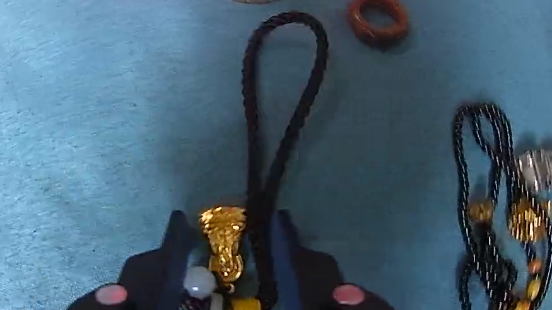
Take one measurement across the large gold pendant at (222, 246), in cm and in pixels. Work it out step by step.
Physical span ≈ 2.6 cm
Edge pixels: (222, 206), (222, 285)
Span in the image = 285 - 206 = 79 px
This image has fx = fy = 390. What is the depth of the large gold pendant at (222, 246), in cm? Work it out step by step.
Depth = focal length * physical span / span in the image = 390 * 2.6 / 79 = 12.8 cm
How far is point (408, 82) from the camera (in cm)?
15.2
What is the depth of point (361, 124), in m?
0.144
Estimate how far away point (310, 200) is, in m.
0.132
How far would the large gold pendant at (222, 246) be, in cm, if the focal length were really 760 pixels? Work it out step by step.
Depth = focal length * physical span / span in the image = 760 * 2.6 / 79 = 25.0 cm
